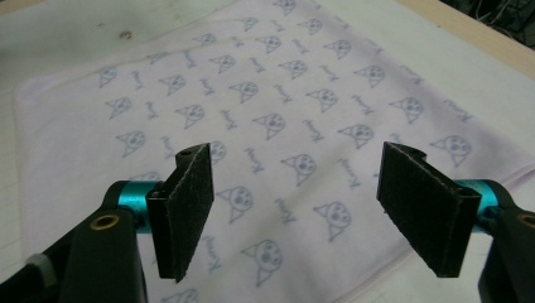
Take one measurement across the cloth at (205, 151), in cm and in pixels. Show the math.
Actual span ≈ 45.3 cm
Edge pixels: (22, 153), (518, 148)
Apparent span = √((518 - 22)² + (153 - 148)²) = 496 px
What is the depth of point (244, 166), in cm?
23.6
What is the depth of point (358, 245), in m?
0.20
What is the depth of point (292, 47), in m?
0.33
